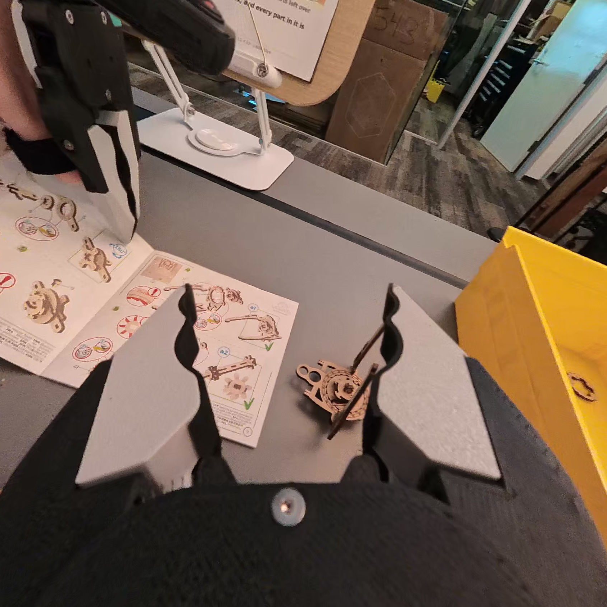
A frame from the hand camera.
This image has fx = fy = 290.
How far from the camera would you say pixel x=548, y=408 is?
About 18.3 cm
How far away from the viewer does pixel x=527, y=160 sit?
About 334.0 cm
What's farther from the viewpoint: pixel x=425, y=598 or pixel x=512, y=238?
Pixel x=512, y=238
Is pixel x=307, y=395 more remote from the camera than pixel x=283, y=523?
Yep
